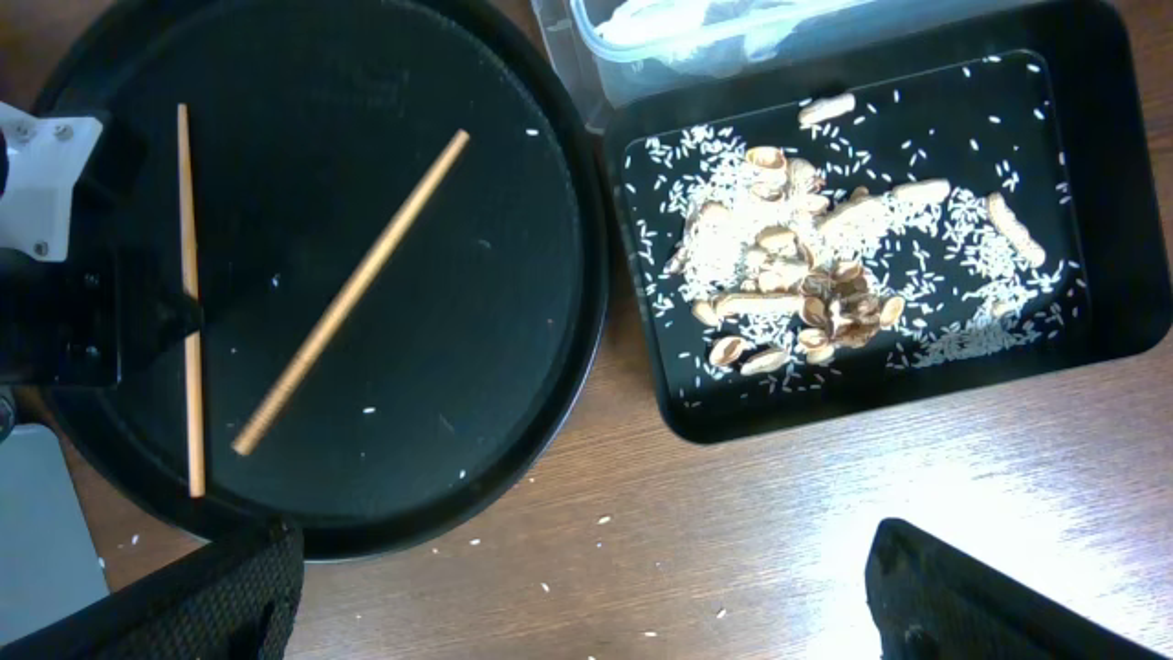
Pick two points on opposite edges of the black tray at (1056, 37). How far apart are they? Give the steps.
Actual size ≈ 20.1 cm
Edge pixels: (856, 52), (928, 397)
Size in pixels = √((928 − 856)² + (397 − 52)²) = 352 px
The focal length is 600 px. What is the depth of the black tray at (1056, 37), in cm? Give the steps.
Depth = focal length × actual size ÷ size in pixels = 600 × 20.1 ÷ 352 = 34.3 cm
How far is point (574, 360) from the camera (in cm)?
34.7
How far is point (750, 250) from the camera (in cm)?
34.6
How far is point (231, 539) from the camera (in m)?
0.080
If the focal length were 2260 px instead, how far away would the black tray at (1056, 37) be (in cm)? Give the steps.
Depth = focal length × actual size ÷ size in pixels = 2260 × 20.1 ÷ 352 = 129.1 cm
